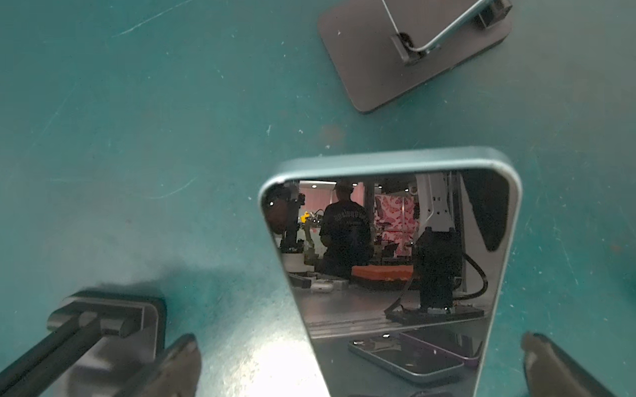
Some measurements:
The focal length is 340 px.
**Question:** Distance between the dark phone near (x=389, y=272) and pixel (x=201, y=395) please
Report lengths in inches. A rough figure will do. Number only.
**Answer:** 8

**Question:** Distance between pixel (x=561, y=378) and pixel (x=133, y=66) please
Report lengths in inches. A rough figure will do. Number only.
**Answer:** 11

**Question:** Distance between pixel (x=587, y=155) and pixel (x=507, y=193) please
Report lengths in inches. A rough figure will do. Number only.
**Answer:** 7

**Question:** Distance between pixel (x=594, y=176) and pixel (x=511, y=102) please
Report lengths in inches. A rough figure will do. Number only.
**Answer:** 3

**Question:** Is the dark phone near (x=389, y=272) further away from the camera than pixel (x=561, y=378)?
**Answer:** Yep.

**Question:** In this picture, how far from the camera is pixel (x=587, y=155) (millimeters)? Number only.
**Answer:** 200

